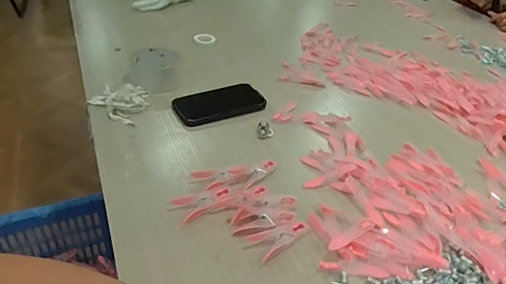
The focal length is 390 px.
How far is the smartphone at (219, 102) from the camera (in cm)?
64.2
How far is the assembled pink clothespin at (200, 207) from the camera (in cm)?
47.5
